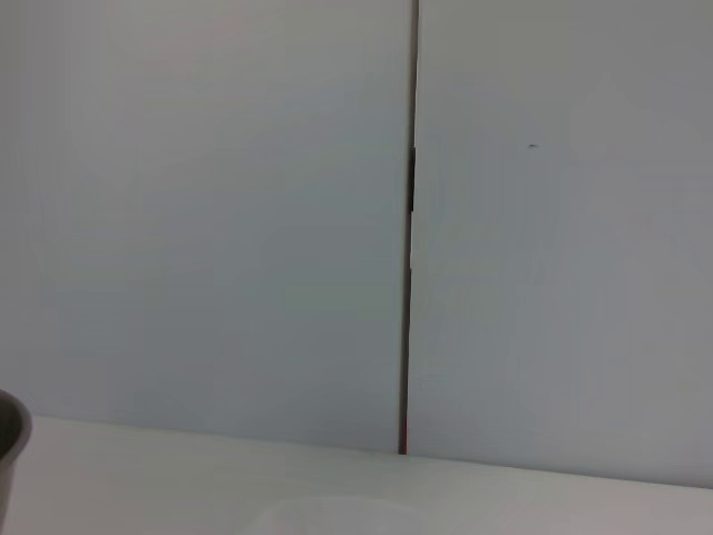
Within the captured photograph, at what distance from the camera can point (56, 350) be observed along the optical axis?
1.691ft

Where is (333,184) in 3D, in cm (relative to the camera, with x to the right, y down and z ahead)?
(-2.0, -5.7, 45.3)

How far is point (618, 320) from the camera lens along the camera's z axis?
0.437 m

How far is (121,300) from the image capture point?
1.638ft

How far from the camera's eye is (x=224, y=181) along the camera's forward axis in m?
0.470

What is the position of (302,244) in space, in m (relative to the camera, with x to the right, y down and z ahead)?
(-0.043, -0.017, 0.464)

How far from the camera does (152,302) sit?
49.5 centimetres

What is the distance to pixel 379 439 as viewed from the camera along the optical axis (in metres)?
0.482

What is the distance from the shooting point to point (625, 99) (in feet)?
1.357

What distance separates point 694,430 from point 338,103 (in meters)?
0.316

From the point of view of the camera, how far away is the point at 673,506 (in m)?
0.418

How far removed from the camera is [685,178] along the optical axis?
416mm

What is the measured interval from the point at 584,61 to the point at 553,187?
77mm

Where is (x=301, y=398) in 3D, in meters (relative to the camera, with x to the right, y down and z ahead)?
(-0.045, 0.093, 0.485)

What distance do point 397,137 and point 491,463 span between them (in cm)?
23.3

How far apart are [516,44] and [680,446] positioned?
0.280 metres

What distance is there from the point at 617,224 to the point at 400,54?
174 millimetres

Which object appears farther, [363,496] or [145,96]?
[145,96]

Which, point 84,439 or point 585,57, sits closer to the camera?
point 585,57

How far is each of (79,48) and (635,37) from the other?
37.1cm
